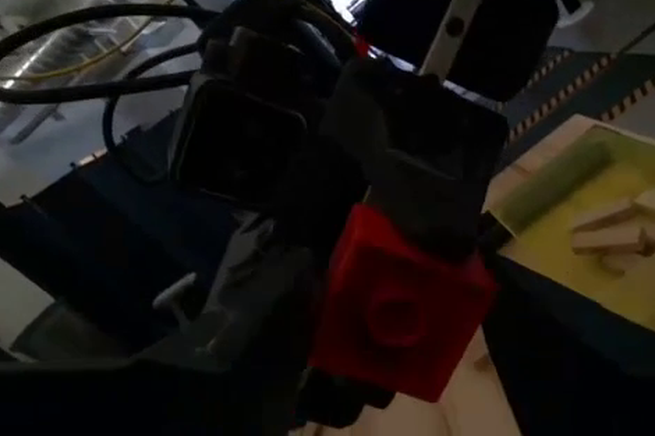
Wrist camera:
Is the breadth of the small red block smaller than 2cm? Answer in JSON.
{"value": false}
